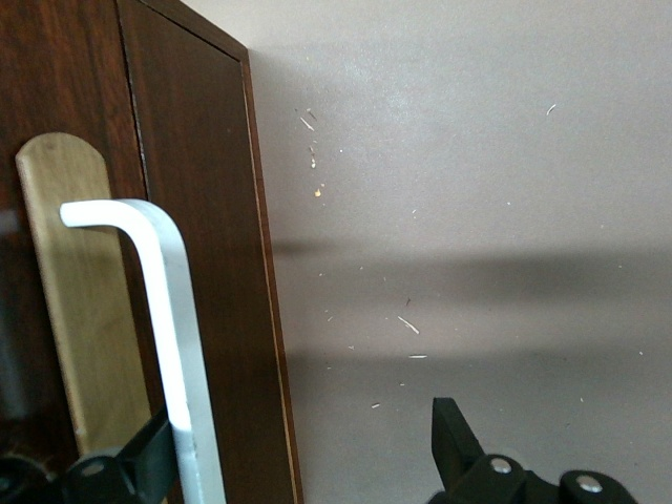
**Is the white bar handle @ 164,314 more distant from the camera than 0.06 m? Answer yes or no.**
yes

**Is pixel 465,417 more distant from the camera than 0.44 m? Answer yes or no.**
no

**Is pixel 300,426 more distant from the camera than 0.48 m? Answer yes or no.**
no

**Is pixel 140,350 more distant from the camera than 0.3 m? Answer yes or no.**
no

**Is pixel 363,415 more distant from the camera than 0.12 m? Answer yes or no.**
yes

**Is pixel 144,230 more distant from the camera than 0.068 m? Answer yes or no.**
yes

